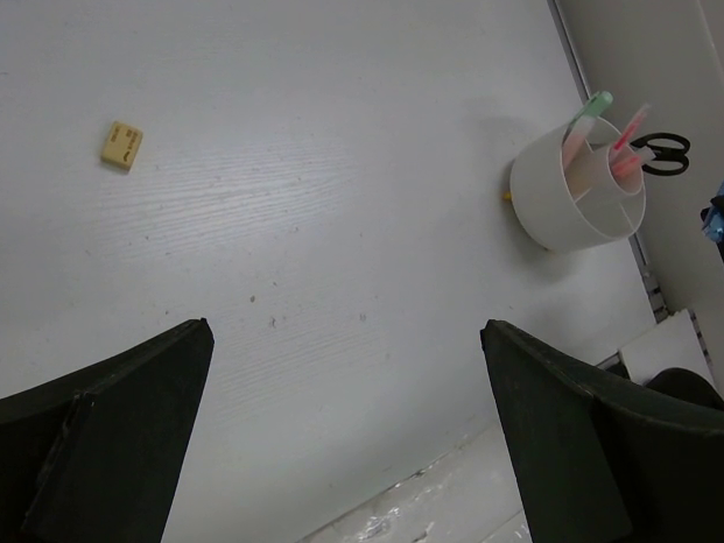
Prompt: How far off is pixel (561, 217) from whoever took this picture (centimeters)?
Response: I'd estimate 49.8 cm.

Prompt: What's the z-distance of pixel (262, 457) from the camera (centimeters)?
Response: 37.6 cm from the camera.

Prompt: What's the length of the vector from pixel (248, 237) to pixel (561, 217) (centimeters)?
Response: My estimate is 33.3 cm.

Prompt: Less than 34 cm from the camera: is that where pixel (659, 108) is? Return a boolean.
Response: False

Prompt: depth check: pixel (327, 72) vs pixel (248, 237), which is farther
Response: Pixel (327, 72), it's more distant.

